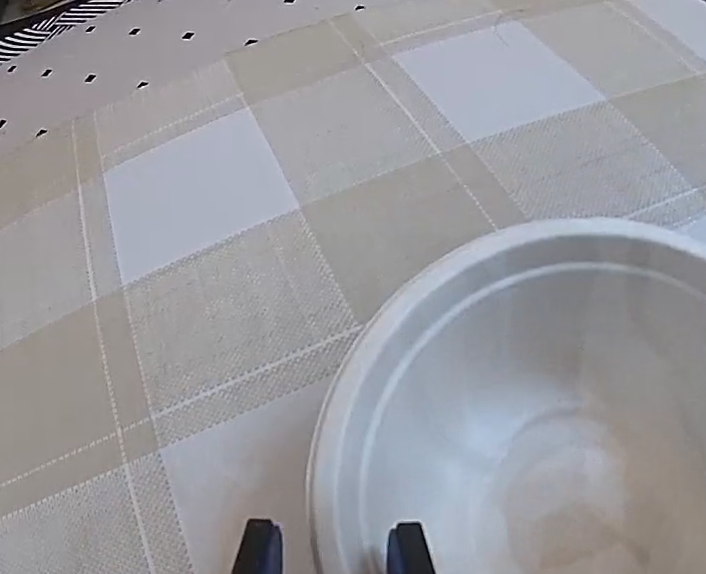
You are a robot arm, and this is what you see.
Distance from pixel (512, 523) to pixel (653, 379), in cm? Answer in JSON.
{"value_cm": 6.5}
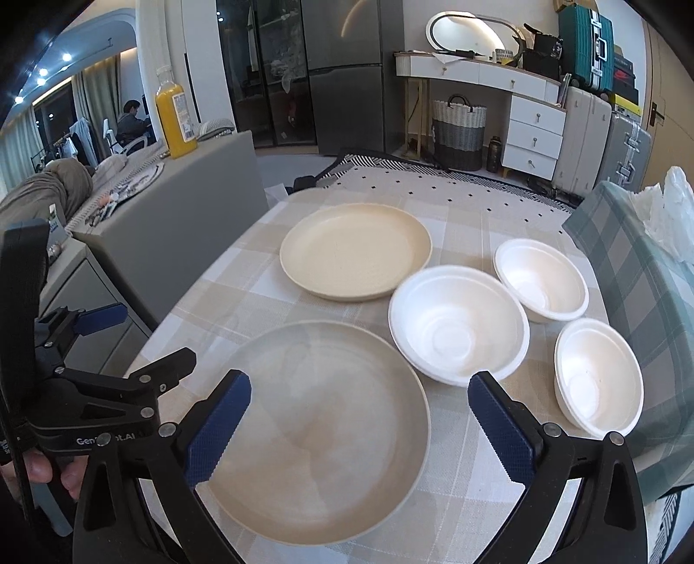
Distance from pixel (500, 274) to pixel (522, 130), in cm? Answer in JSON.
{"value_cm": 166.7}
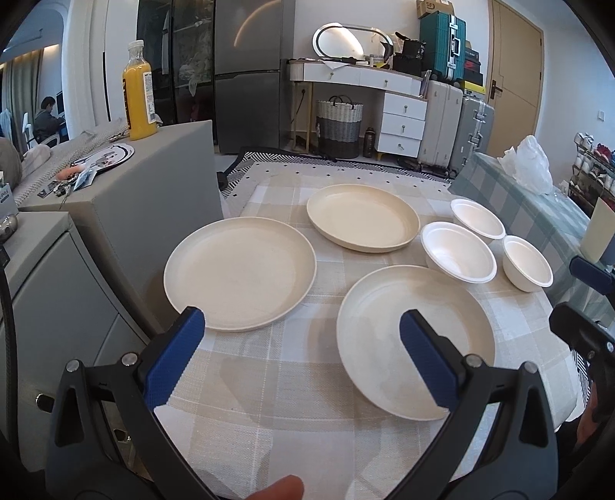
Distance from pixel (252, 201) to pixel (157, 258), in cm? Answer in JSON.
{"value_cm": 25.6}
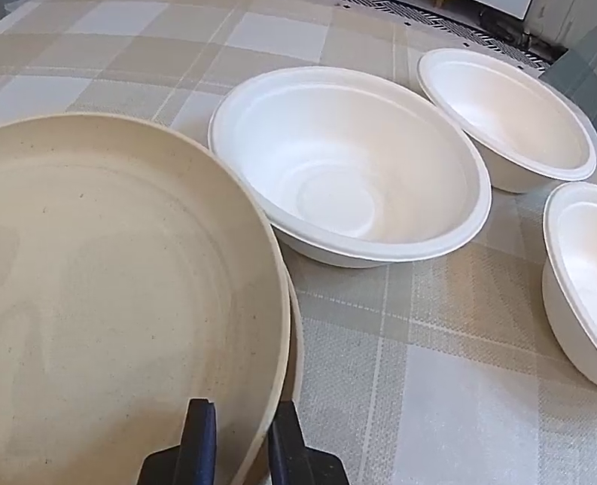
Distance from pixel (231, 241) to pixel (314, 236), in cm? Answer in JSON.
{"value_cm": 3.9}
